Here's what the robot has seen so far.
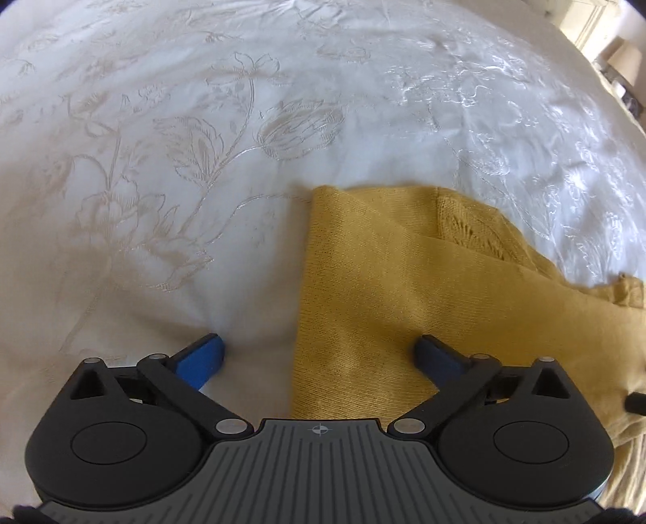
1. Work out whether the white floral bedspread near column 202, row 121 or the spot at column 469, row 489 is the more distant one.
the white floral bedspread near column 202, row 121
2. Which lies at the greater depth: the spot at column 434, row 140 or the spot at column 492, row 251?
the spot at column 434, row 140
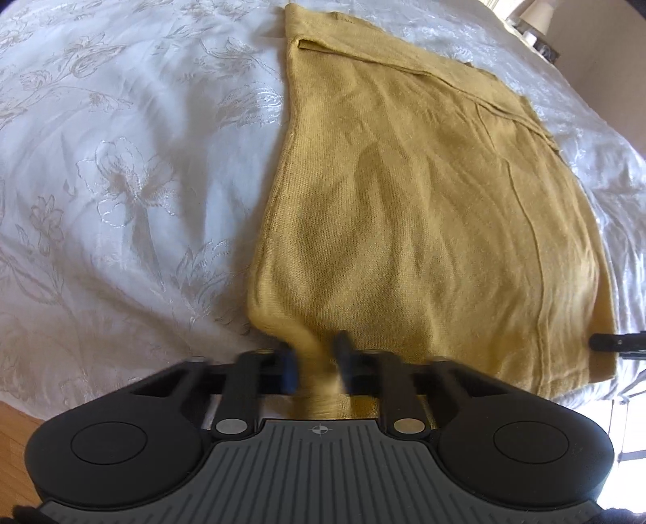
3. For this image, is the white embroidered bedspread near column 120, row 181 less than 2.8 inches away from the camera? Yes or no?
no
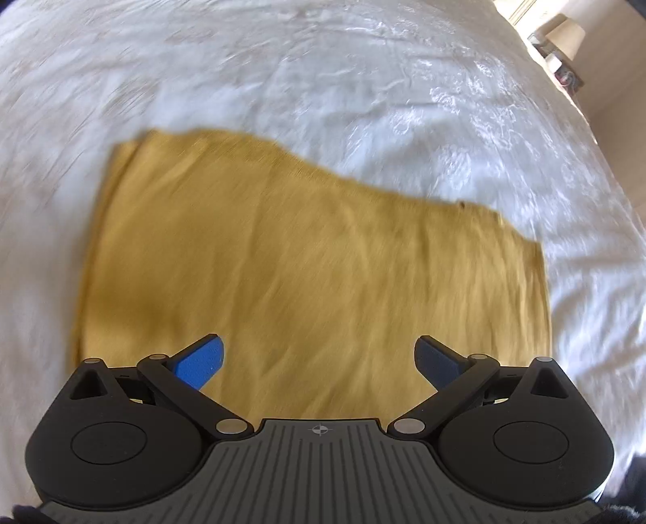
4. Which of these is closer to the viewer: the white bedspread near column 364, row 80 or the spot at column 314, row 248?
the spot at column 314, row 248
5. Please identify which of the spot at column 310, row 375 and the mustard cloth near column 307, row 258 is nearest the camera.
the spot at column 310, row 375
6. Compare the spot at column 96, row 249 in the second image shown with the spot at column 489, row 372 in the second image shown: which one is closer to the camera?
the spot at column 96, row 249 in the second image shown
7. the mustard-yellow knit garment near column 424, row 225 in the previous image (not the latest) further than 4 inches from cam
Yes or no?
yes
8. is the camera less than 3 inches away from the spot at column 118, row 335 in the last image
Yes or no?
no
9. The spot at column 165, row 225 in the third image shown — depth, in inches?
6.9 inches
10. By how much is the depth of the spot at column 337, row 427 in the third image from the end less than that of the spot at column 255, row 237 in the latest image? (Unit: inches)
5.1 inches
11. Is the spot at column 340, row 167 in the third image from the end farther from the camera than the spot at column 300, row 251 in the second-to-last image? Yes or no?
yes
